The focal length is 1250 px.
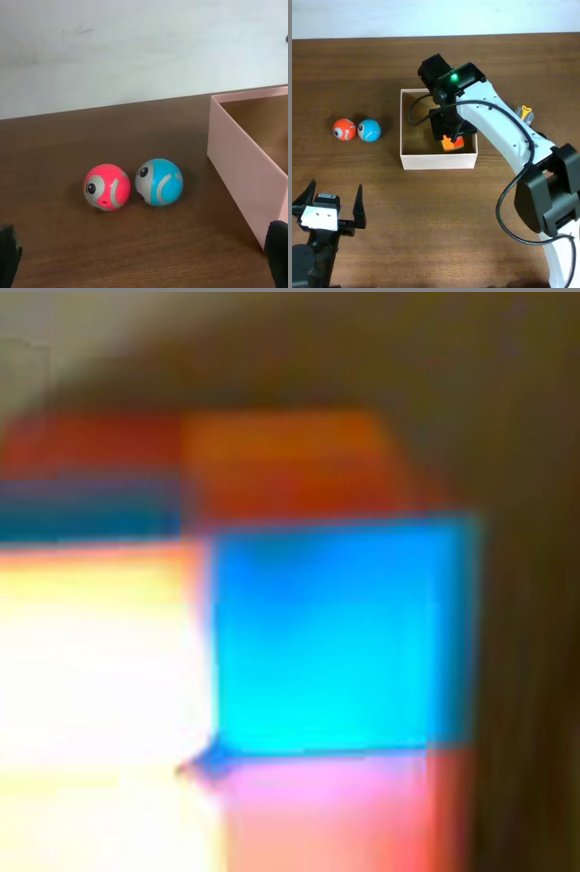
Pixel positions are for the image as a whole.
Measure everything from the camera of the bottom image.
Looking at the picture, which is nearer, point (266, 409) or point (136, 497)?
point (136, 497)

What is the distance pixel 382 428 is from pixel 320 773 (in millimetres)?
60

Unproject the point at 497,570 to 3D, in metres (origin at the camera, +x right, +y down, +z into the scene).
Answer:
(0.029, -0.002, 0.179)

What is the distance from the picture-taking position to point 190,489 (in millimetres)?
129

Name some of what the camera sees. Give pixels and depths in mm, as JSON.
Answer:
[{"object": "small multicoloured puzzle cube", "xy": [202, 697], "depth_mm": 122}]

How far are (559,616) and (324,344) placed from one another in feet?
0.170

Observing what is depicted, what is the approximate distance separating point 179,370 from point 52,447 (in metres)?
0.025

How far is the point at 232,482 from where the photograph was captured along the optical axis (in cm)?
13.2

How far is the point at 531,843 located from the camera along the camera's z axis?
0.186m

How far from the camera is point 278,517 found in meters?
0.120

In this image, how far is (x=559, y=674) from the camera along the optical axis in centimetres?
18.2

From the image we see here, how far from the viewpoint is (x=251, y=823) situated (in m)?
0.129

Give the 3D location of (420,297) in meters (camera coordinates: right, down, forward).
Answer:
(0.017, -0.037, 0.165)

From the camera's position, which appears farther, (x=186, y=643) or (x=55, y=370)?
(x=55, y=370)

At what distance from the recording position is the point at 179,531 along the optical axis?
0.382ft

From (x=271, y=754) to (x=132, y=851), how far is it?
18mm

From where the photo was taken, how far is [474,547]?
178mm
